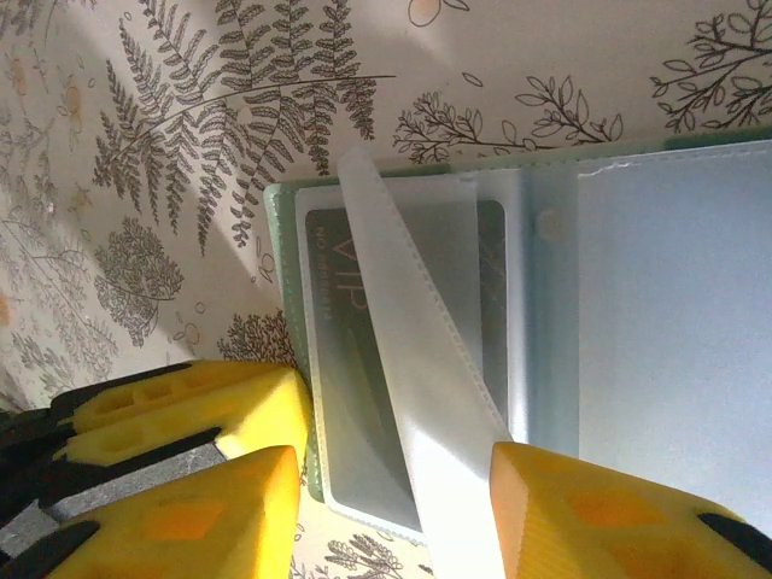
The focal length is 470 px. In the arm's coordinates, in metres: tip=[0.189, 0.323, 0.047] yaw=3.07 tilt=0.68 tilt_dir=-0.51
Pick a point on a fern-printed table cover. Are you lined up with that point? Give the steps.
Fern-printed table cover: at (151, 113)
Spot straight below the gripper: (435, 437)
Error right in the picture ≈ -0.131 m
Error up in the picture ≈ 0.089 m
Picture right, in the arm's axes = (cos(yaw), sin(yaw)) = (cos(3.07), sin(3.07)) = (-0.997, 0.072)
Picture up, in the arm's axes = (-sin(yaw), cos(yaw)) = (-0.072, -0.997)
Move = error right × picture right + error up × picture up = -0.131 × (-0.997, 0.072) + 0.089 × (-0.072, -0.997) = (0.124, -0.098) m
Target = tip + move = (0.189, 0.323) + (0.124, -0.098) = (0.313, 0.225) m
Length of the move = √(0.124² + (-0.098)²) = 0.158 m
Lined up (within 0.02 m)? 0.158 ≥ 0.02, so no
